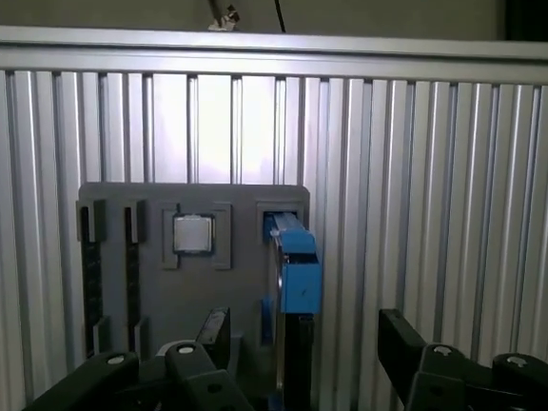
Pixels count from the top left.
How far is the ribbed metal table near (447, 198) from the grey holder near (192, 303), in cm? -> Around 26.0 centimetres
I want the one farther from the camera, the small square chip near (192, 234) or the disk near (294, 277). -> The small square chip
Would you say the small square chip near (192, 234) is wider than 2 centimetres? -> Yes
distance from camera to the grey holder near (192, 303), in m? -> Around 0.346 metres
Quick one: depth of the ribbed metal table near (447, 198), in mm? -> Around 357 millimetres
